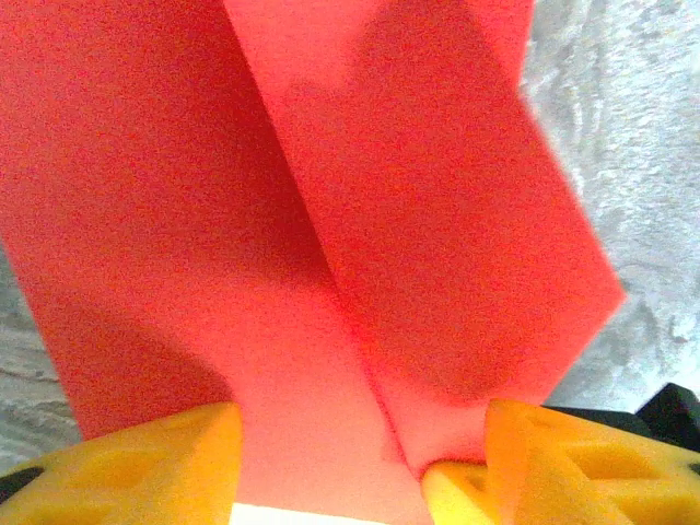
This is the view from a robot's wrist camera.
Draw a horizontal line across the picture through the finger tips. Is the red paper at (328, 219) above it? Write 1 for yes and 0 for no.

1

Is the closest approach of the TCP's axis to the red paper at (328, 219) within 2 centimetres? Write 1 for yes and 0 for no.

0

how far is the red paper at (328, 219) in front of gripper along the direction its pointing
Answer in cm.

1.0 centimetres

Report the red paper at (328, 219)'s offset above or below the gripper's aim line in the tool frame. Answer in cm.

4.3 centimetres up

